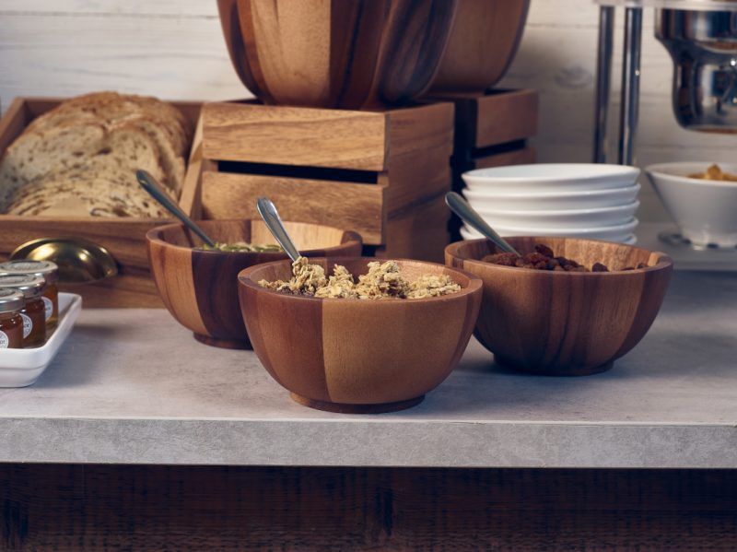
Am I right that the wooden bowl at (357, 338) is closer to the camera than the wooden crate at (334, 169), or not? True or false?
Answer: True.
From the camera's point of view, is the white ceramic bowl at (551, 178) more than 0.7m away? True or false?
Answer: True.
At what distance from the camera does point (321, 438) appear?
Answer: 1.15m.
